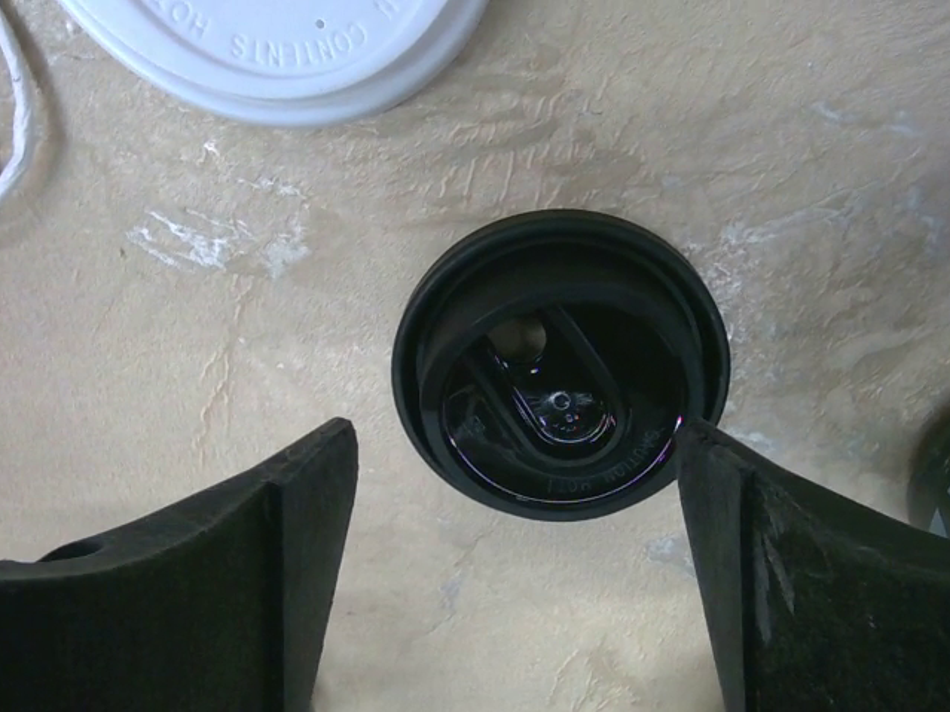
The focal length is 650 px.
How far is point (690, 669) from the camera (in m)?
0.229
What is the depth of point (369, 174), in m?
0.155
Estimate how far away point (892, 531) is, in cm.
8.4
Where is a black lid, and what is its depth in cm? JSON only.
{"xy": [561, 354], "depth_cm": 15.7}
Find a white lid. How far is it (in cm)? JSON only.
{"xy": [277, 61], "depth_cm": 11.8}
